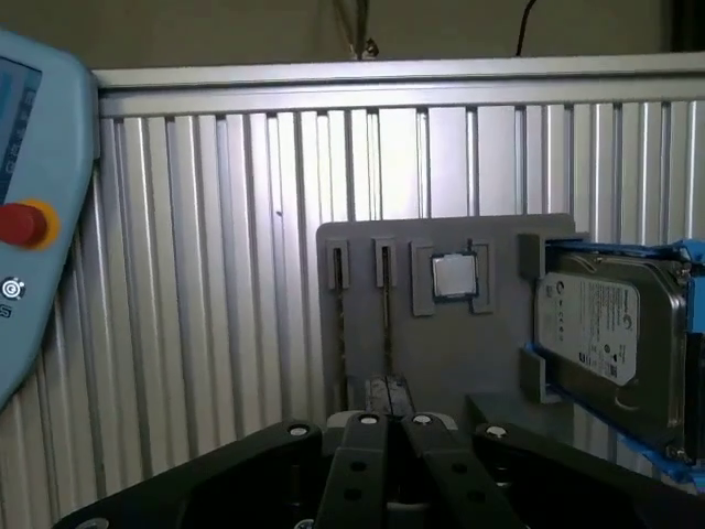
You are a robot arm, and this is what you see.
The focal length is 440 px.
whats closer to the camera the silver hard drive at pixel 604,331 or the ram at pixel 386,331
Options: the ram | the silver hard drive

the silver hard drive

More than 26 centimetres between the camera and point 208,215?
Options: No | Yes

Yes

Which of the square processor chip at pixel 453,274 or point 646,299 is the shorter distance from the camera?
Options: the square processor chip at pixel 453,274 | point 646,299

point 646,299

